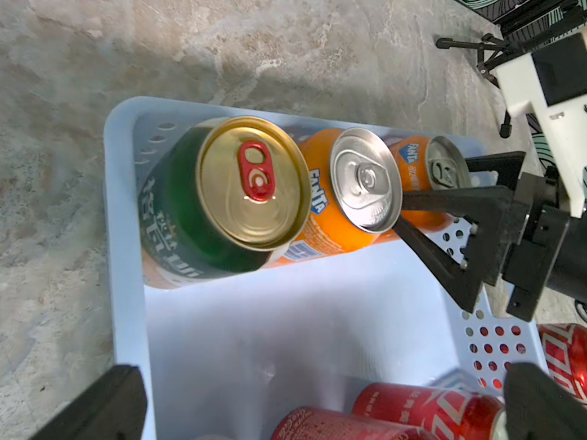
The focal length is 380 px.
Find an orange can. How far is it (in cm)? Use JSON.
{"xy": [350, 160], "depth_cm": 20.0}
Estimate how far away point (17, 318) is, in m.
0.186
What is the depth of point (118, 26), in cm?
26.0
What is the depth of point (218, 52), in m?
0.308
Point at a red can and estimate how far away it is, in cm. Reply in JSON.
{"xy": [579, 354], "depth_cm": 33.7}
